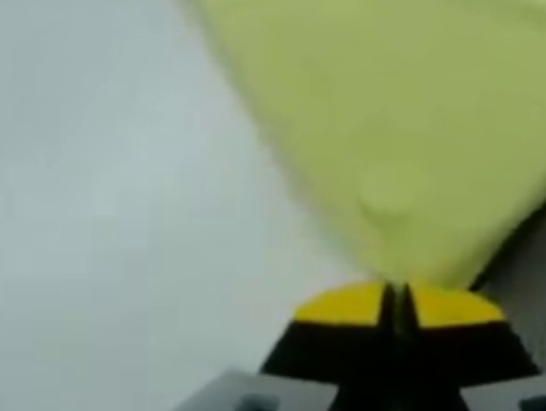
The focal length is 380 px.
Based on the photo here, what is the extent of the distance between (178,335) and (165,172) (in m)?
0.057

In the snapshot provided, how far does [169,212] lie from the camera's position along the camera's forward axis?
0.135 metres

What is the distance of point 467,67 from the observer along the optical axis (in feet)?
0.425

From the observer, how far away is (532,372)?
0.200ft

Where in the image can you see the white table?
(17, 151)

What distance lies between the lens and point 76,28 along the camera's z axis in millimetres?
146

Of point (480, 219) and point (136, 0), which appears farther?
point (136, 0)

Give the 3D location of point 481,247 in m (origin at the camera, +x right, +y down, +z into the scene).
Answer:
(0.073, 0.018, 0.123)

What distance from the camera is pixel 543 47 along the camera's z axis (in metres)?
0.128

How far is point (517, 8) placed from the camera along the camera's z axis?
13.0 cm

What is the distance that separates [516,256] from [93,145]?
0.550 ft

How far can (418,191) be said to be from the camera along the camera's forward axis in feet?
0.418

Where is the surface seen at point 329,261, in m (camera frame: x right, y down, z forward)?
(0.018, 0.019, 0.128)

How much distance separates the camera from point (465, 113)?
0.128m

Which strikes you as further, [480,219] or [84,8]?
[84,8]

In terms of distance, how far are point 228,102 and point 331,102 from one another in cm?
3.8

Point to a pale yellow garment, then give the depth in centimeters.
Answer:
(434, 4), 13.3 centimeters
